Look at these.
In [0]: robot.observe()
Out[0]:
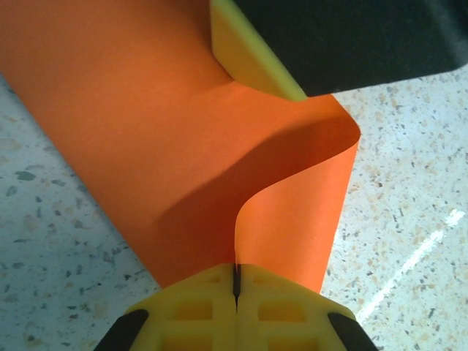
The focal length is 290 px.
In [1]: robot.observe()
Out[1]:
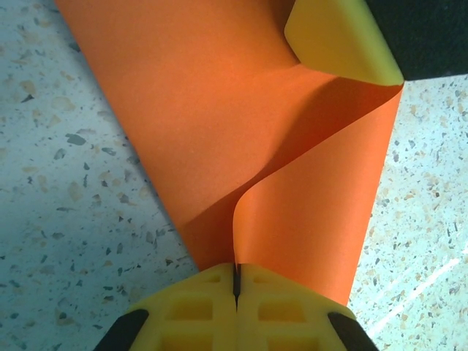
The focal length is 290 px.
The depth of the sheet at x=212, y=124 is 3.5 inches.
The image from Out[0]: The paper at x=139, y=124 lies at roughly 3.8 inches from the camera.
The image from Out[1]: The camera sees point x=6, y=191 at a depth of 3.0 inches.
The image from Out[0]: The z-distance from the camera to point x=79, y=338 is 3.7 inches.
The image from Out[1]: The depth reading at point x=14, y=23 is 3.0 inches.
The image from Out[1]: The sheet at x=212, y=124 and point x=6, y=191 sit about 2.4 inches from each other.
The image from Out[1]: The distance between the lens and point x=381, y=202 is 4.4 inches.
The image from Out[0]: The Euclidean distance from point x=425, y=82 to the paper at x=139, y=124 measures 5.3 inches.
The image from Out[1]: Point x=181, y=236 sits 3.5 inches from the camera.
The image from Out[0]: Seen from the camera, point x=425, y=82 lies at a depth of 5.4 inches.
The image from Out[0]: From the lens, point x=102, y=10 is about 3.6 inches away.
